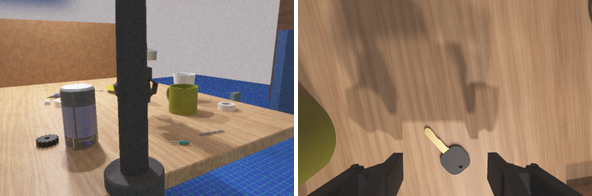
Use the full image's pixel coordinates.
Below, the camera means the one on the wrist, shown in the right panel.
if the hand moves 2 centimetres straight ahead, does it still fall short of the key yes
